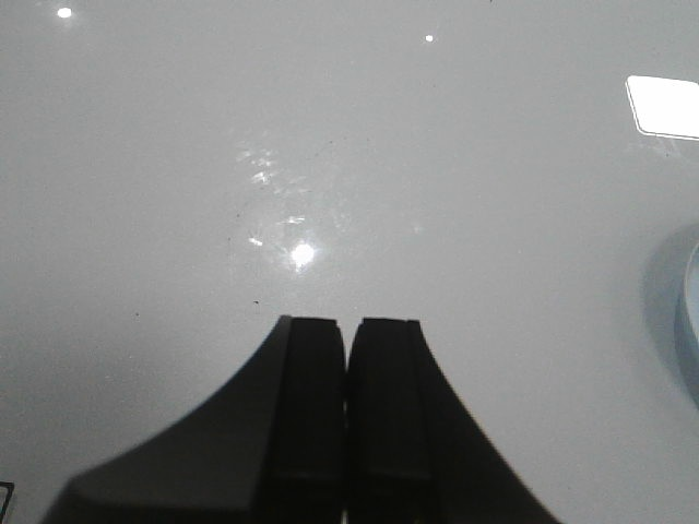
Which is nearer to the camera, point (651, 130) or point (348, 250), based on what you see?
point (348, 250)

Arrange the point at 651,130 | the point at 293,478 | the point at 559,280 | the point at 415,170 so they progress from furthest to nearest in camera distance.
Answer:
1. the point at 651,130
2. the point at 415,170
3. the point at 559,280
4. the point at 293,478

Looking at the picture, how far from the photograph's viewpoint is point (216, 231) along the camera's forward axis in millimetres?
374

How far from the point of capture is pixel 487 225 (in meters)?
0.393

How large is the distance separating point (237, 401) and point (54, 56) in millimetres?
479

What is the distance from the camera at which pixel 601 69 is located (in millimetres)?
497

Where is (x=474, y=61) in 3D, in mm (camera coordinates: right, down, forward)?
(114, -161, 492)

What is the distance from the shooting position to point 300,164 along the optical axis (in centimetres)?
41.3

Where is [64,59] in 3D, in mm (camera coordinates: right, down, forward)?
(-242, -151, 458)

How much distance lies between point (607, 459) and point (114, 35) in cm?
50.0

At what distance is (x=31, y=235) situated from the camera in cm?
36.4

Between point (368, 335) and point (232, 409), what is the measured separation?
3.6cm

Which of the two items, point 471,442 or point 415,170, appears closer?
point 471,442

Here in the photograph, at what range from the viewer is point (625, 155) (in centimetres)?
44.0

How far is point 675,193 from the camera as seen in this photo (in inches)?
16.59

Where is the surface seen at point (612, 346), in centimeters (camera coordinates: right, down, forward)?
(16.8, 7.0, 34.7)

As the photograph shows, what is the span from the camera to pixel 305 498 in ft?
0.236

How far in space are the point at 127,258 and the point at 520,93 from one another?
0.348 m

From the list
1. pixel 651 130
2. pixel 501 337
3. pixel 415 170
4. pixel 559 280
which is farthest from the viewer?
pixel 651 130

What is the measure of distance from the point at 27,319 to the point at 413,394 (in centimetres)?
32.0

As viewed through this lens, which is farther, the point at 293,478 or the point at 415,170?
the point at 415,170

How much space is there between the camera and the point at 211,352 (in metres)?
0.327
